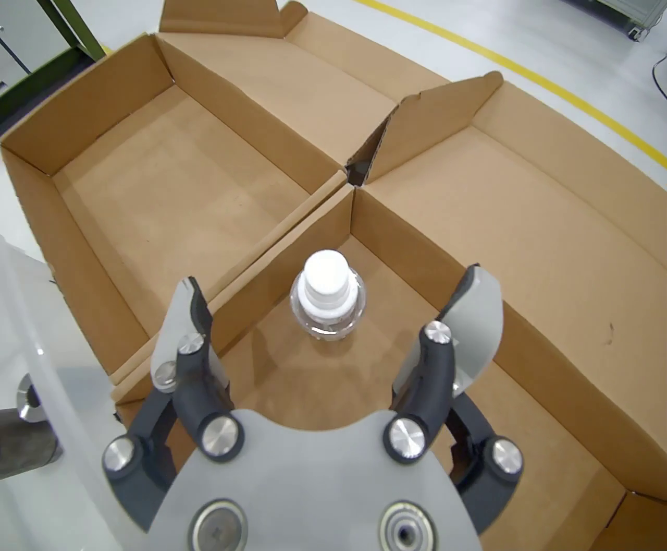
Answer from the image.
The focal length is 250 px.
[request] Distance of the spot at pixel 425,64 from the lens? Round it.
[reply] The depth at the spot at pixel 425,64 is 1.27 metres.
[request] Give the 3D distance separating the spot at pixel 579,347 and the spot at pixel 523,71. Round it.
[reply] Going straight from the spot at pixel 579,347 to the spot at pixel 523,71 covers 1.86 metres.
[request] Please compare the spot at pixel 565,145 and the spot at pixel 579,347 and say which is nearer to the camera.
[reply] Between the spot at pixel 565,145 and the spot at pixel 579,347, the one closer to the camera is the spot at pixel 579,347.
[request] Which is nearer to us in this shot, the spot at pixel 47,258 or the spot at pixel 178,107?
[reply] Checking the spot at pixel 47,258 against the spot at pixel 178,107, the one with less depth is the spot at pixel 47,258.
[request] please estimate depth for the spot at pixel 456,264
Round it.
[reply] The camera is separated from the spot at pixel 456,264 by 0.16 metres.
[request] From the spot at pixel 425,64, how far is the spot at pixel 456,264? Round it.
[reply] distance from the spot at pixel 425,64 to the spot at pixel 456,264 is roughly 1.61 metres
